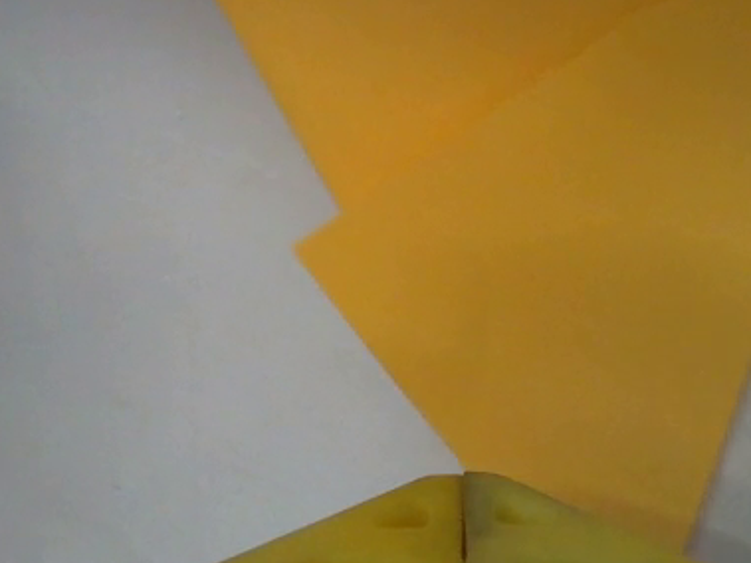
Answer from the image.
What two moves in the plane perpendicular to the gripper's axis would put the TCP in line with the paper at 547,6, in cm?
right by 1.3cm and up by 5.0cm

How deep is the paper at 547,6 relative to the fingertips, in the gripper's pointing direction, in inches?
2.2in

